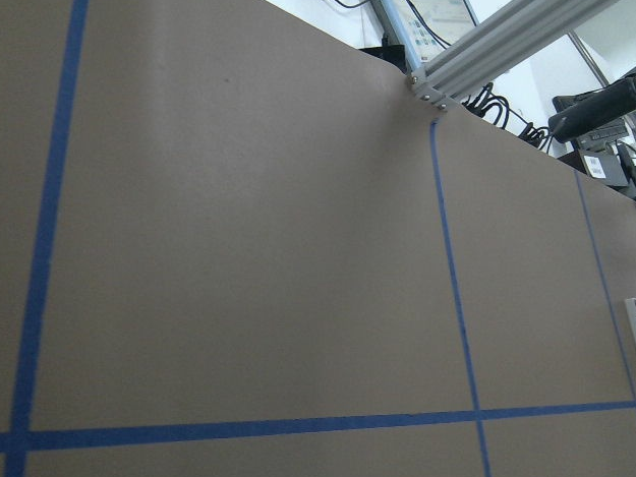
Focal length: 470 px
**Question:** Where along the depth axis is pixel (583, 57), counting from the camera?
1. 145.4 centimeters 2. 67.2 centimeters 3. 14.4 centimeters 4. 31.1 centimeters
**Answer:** 1. 145.4 centimeters

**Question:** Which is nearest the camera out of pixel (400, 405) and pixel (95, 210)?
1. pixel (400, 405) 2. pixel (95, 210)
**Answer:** 2. pixel (95, 210)

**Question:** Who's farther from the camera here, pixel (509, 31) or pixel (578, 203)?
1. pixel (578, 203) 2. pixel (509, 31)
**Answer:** 1. pixel (578, 203)

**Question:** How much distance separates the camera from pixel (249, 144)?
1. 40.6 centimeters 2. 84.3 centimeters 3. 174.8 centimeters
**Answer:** 1. 40.6 centimeters

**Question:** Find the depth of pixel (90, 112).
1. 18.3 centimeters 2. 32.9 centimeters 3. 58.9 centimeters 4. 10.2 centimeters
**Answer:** 2. 32.9 centimeters

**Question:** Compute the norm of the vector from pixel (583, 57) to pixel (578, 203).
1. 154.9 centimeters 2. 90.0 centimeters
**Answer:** 2. 90.0 centimeters

